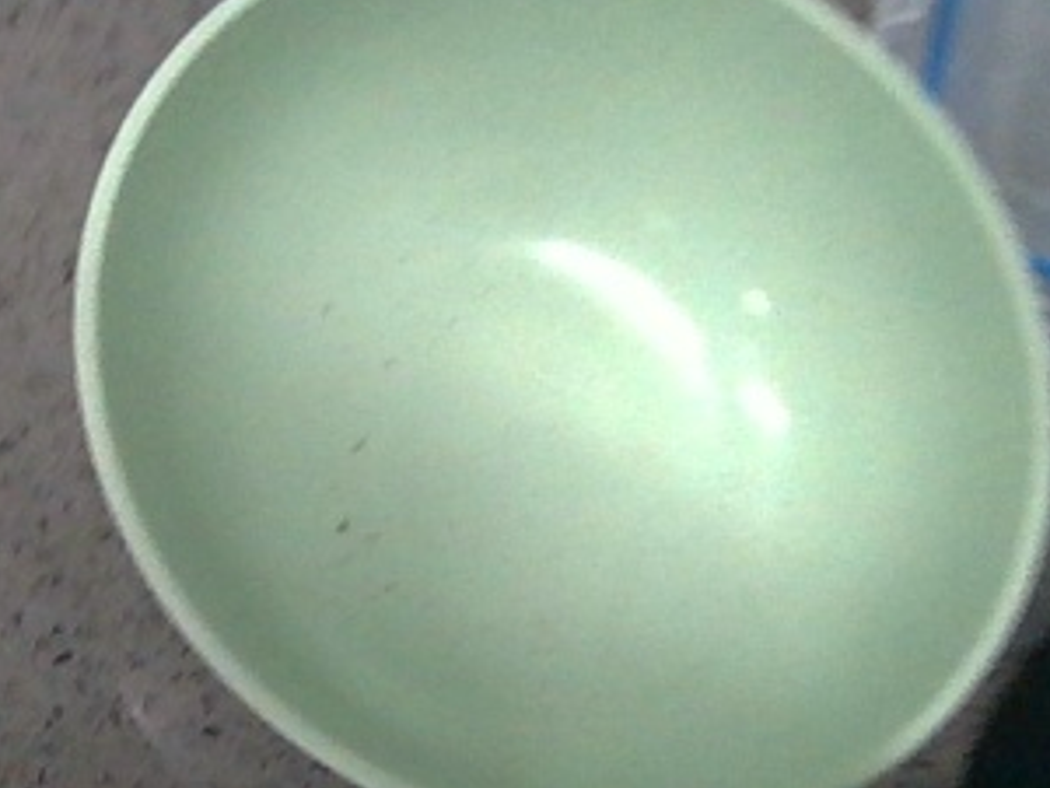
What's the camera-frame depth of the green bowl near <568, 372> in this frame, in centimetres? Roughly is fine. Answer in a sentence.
The green bowl near <568, 372> is at a depth of 23 cm.
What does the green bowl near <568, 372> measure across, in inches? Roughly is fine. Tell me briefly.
For the green bowl near <568, 372>, the width is 5 in.
